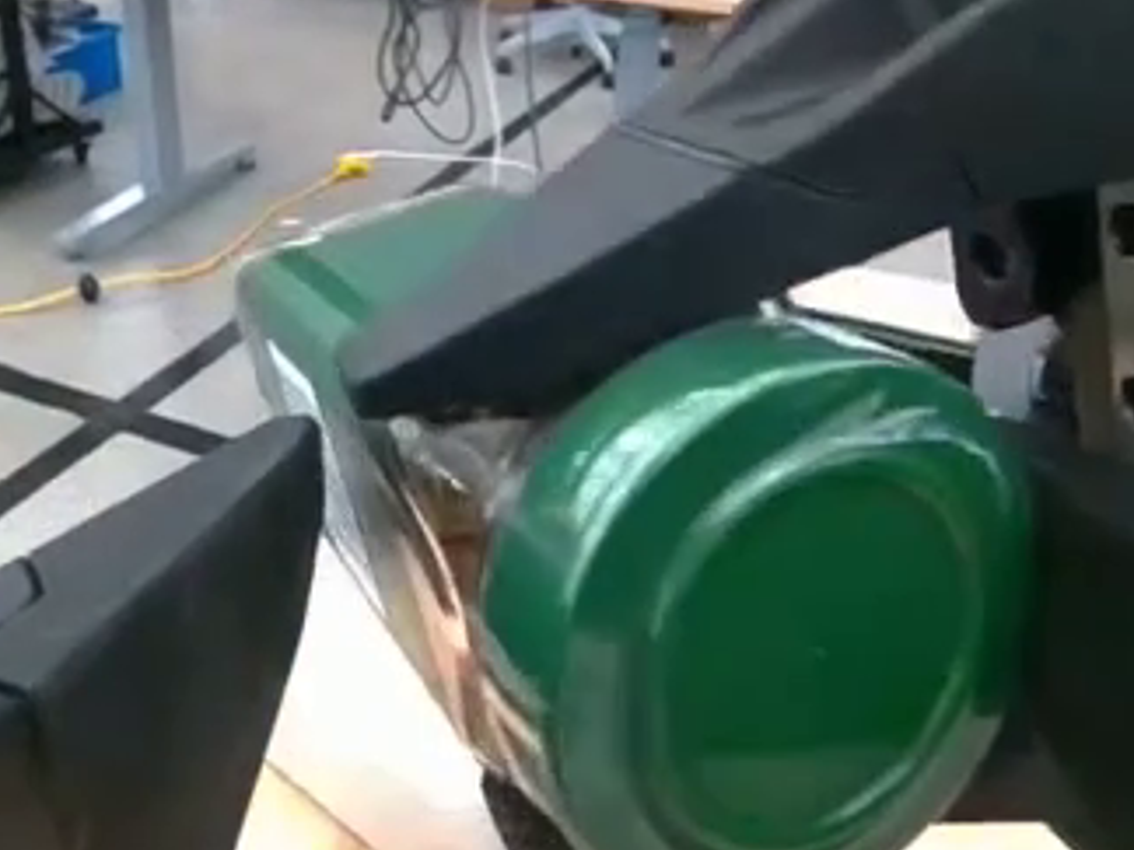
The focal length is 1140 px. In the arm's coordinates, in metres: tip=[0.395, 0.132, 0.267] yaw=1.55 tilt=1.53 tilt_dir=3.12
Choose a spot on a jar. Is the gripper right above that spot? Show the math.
Jar: pixel (764, 603)
Going straight down, the gripper lands at: (649, 476)
Gap right in the picture ≈ 0.004 m
Gap up in the picture ≈ -0.032 m
Picture right, in the arm's axes = (cos(yaw), sin(yaw)) = (cos(1.55), sin(1.55)) = (0.021, 1.000)
Picture up, in the arm's axes = (-sin(yaw), cos(yaw)) = (-1.000, 0.021)
Move = gap right × picture right + gap up × picture up = 0.004 × (0.021, 1.000) + (-0.032) × (-1.000, 0.021) = (0.032, 0.003) m
New position = tip + move = (0.395, 0.132) + (0.032, 0.003) = (0.427, 0.135) m
Distance to move = √(0.032² + 0.003²) = 0.032 m
Lined up (within 0.02 m)? 0.032 ≥ 0.02, so no
